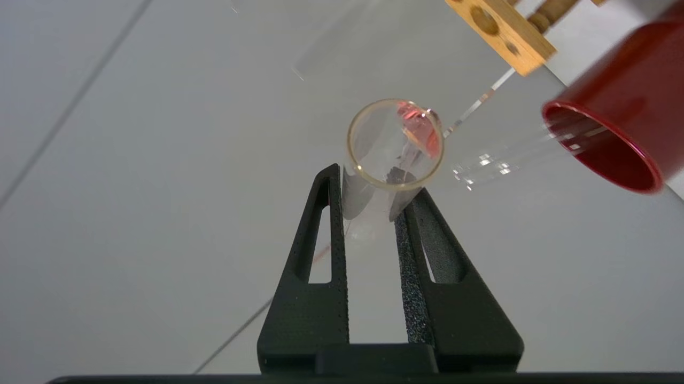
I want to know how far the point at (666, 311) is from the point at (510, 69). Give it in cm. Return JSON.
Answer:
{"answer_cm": 34.2}
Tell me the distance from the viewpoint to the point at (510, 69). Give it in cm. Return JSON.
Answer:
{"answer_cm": 39.3}
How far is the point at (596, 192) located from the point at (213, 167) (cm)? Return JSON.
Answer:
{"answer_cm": 47.4}
